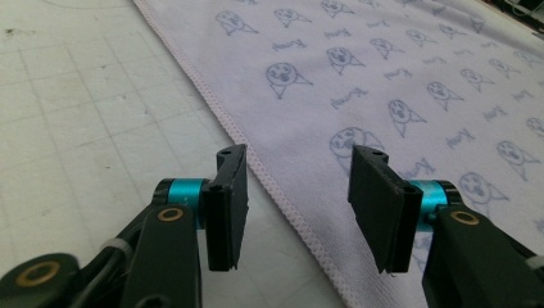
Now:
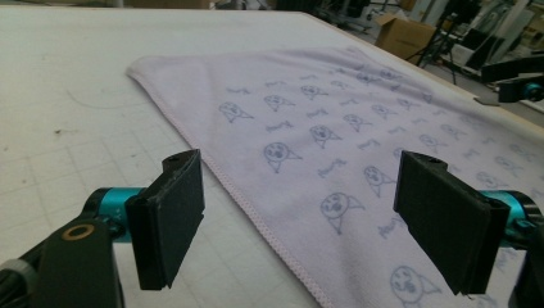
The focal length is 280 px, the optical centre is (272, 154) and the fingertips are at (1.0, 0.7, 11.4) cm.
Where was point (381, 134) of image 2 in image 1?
[415, 63]
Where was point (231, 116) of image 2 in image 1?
[230, 27]
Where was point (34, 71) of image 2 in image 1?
out of view
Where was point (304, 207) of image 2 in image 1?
[309, 141]
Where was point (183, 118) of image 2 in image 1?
[169, 26]
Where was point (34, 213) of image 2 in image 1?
out of view
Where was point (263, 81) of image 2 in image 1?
out of view
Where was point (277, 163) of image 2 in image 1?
[281, 87]
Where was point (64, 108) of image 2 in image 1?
[21, 4]
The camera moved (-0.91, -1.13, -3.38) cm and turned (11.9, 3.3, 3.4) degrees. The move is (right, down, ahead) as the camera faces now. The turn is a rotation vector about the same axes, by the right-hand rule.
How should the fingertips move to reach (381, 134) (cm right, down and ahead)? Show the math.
Same point in image 1: (415, 63)
Lens distortion: small
Corrected for the turn = (415, 63) rotated by (-11.9, -3.3, -3.4) degrees = (386, 118)
Shift in y = 118 - 134 = -16 px
Pixels from centre = 118 - 154 = -36 px
Depth = (focal length * move down - pixels from centre * move ahead) / shift = (280 * (-1.13) - (-36) * (-3.38)) / (-16) = (-316.4 - 121.68) / (-16) = -438.08 / (-16) = 27.4 cm
Right of the camera = (x - centre x) * depth / focal length = (381 - 272) * 27.4 / 280 = 10.7 cm
Down from the camera = (y - centre y) * depth / focal length = (134 - 154) * 27.4 / 280 = -2.0 cm
Offset = (right, down, depth) - fingertips = (10.7, -2.0, 27.4) - (1.0, 0.7, 11.4) = (9.7, -2.7, 16.0) cm
Would the fingertips close on that exact spot? no
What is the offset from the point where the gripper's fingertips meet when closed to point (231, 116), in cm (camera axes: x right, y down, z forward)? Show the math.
Same point in image 1: (230, 27)
Lens distortion: small
Corrected for the turn = (230, 27) rotated by (-11.9, -3.3, -3.4) degrees = (211, 94)
Shift in y = 94 - 116 = -22 px
Pixels from centre = 94 - 154 = -60 px
Depth = (focal length * move down - pixels from centre * move ahead) / shift = (280 * (-1.13) - (-60) * (-3.38)) / (-22) = (-316.4 - 202.8) / (-22) = -519.2 / (-22) = 23.6 cm
Right of the camera = (x - centre x) * depth / focal length = (231 - 272) * 23.6 / 280 = -3.5 cm
Down from the camera = (y - centre y) * depth / focal length = (116 - 154) * 23.6 / 280 = -3.2 cm
Offset = (right, down, depth) - fingertips = (-3.5, -3.2, 23.6) - (1.0, 0.7, 11.4) = (-4.5, -3.9, 12.2) cm
Would the fingertips close on that exact spot? no
